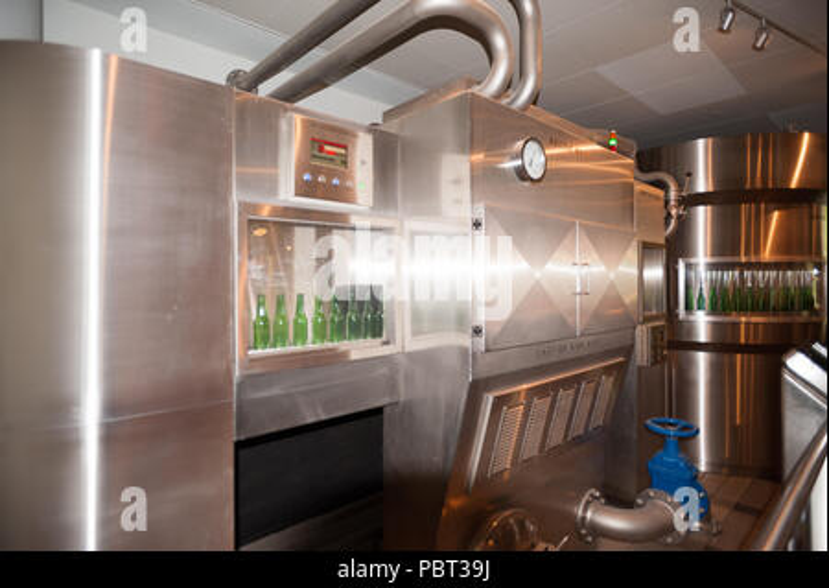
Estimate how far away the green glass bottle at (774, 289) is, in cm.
409.4
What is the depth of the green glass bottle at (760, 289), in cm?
411.3
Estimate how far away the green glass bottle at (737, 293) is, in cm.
414.5
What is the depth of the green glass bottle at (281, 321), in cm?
186.7
